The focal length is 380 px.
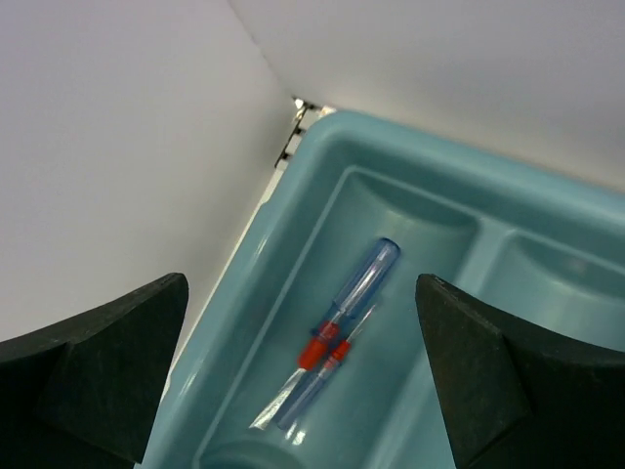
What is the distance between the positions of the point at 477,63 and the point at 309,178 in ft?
0.395

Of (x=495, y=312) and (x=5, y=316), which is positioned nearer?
(x=495, y=312)

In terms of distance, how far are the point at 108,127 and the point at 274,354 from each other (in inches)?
7.67

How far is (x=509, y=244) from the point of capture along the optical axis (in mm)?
239

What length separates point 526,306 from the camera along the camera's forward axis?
0.259m

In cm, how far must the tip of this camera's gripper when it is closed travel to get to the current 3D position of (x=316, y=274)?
14.4

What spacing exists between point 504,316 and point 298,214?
0.175 metres

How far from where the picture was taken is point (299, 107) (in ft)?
1.288

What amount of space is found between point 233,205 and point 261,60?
136mm

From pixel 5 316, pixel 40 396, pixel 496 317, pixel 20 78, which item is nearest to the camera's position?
pixel 40 396

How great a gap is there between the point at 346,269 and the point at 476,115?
0.474 ft

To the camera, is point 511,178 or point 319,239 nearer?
point 511,178

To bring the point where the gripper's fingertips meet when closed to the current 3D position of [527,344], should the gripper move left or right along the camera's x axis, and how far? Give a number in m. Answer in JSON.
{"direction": "right", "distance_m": 0.049}

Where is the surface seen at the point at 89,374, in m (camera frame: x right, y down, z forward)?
(-0.052, 0.031, 0.087)

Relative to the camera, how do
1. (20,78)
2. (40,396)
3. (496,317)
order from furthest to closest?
(20,78) → (496,317) → (40,396)

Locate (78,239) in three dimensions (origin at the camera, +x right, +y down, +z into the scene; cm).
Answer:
(-16.1, 0.0, 25.7)

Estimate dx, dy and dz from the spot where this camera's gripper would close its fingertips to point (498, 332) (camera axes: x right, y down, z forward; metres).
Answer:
(0.047, 0.005, -0.064)

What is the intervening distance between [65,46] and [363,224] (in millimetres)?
220

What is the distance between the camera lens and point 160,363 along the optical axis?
0.126 meters

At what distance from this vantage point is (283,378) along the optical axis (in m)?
0.293

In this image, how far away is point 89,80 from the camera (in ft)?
0.727

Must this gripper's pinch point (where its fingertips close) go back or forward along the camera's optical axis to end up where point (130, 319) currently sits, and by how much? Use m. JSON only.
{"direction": "back", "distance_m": 0.044}

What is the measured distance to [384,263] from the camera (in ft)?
0.971

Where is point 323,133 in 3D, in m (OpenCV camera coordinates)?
(0.006, -0.070, 0.253)

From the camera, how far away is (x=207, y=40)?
0.910 ft

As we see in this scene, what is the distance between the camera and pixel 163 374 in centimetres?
12.8

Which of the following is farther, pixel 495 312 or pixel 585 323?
pixel 585 323
